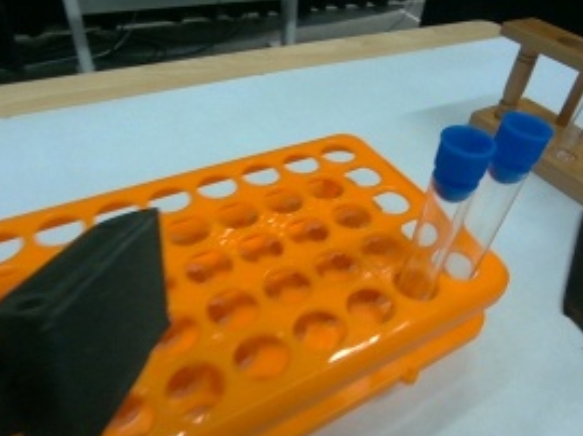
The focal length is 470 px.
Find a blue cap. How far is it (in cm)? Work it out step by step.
Location: (465, 150)
Edges: (448, 200), (472, 128)
Size in the image = sqrt((472 - 448)^2 + (200 - 128)^2) = 76 px
Real size ≈ 2.3 cm
Depth = focal length * real size / size in the image = 470 * 2.3 / 76 = 14.2 cm
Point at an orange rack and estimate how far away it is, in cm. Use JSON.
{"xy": [296, 335], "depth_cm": 16.4}
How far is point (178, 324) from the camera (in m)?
0.162
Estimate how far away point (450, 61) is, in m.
0.481
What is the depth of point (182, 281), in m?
0.173
